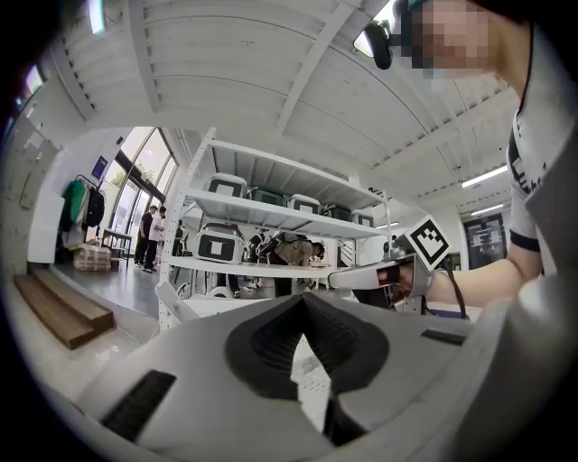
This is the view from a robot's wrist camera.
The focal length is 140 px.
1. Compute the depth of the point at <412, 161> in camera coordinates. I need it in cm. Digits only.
189
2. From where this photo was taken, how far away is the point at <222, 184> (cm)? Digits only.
87
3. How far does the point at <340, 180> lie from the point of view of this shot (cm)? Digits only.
120
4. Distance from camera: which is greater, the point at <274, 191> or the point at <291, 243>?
point at <291, 243>
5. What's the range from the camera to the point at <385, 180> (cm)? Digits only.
245
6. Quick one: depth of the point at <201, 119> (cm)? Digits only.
129
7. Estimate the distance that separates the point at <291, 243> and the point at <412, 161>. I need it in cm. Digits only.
263
